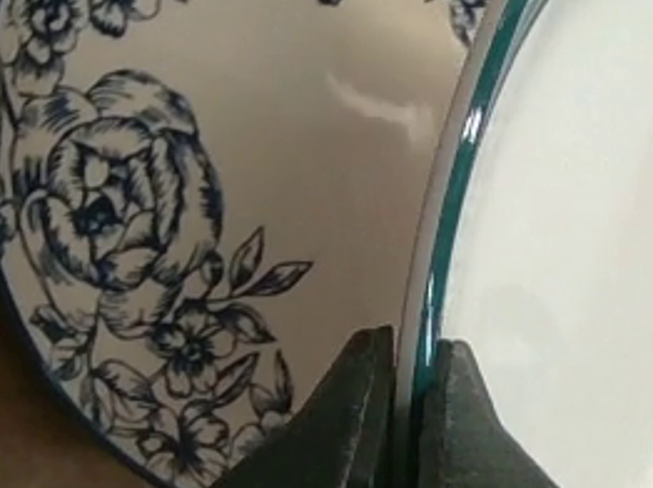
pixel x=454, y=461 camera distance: 9.4 cm
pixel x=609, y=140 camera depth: 20.4 cm
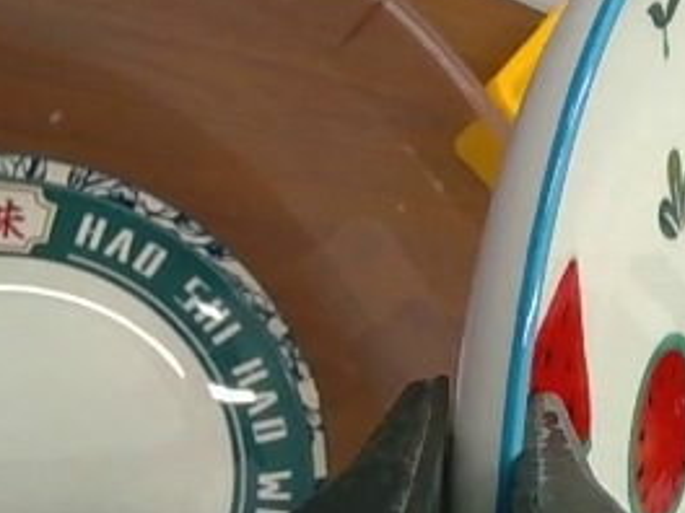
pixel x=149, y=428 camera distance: 38.6 cm
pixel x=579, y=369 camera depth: 16.2 cm
